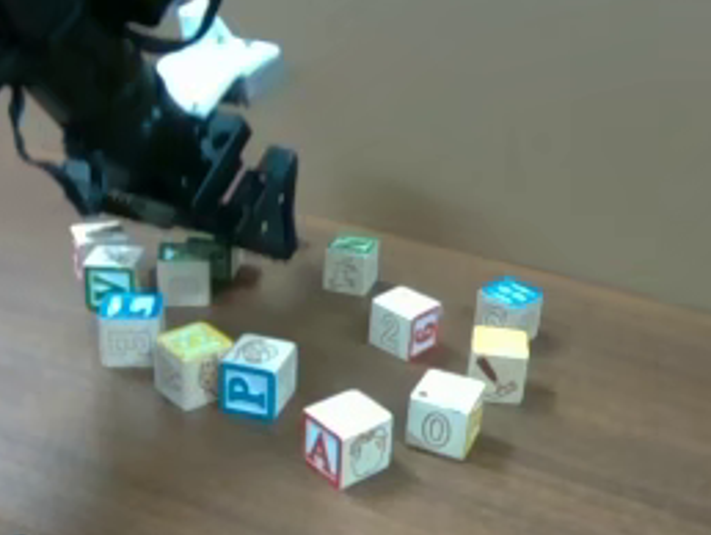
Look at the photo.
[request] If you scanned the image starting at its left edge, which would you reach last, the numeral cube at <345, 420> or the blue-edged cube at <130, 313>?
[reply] the numeral cube
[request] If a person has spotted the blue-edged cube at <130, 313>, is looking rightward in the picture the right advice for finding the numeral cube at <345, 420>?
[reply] yes
